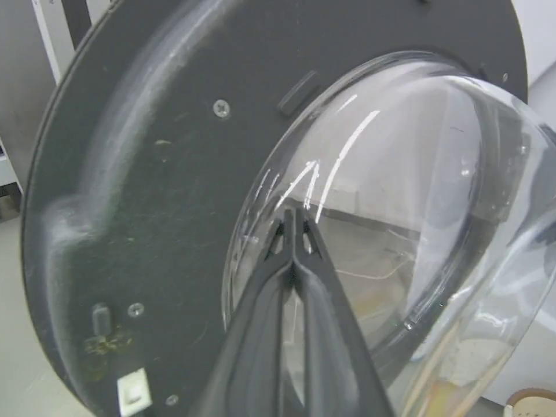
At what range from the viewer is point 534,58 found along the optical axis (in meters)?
0.292

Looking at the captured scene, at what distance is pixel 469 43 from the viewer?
0.177 metres

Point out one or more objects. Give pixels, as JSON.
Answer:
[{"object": "door", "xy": [151, 174]}]

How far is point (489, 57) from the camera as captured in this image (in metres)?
0.196

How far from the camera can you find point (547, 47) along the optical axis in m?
0.282

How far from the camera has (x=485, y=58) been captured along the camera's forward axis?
194mm
